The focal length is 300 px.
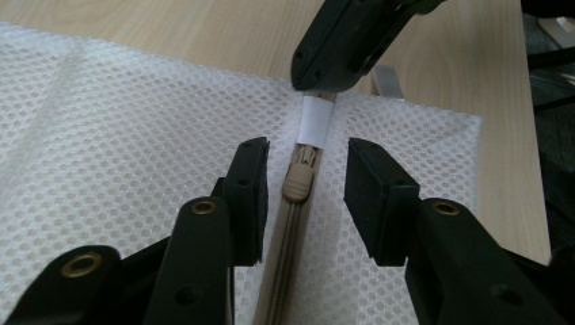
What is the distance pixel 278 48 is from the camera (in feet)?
0.533

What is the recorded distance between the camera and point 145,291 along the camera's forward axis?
0.061m

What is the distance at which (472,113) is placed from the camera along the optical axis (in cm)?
16.0

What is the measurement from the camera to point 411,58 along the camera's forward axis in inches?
6.73

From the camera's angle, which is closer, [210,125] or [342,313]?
[342,313]

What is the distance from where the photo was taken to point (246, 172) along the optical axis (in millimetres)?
79

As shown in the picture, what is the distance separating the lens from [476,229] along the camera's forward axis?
0.202ft

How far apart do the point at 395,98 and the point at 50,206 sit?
0.540ft

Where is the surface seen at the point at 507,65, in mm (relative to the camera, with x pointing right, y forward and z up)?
(134, 178, 59)

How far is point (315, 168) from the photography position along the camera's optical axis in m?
0.136

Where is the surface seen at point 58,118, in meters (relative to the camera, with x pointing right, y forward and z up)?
(-0.103, 0.131, 0.020)

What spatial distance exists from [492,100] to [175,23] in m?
0.183

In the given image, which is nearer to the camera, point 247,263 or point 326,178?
point 247,263

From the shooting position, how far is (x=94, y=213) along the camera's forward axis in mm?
116

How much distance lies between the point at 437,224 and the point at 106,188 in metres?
0.122

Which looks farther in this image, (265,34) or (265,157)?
(265,34)

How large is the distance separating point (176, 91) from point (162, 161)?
38 mm

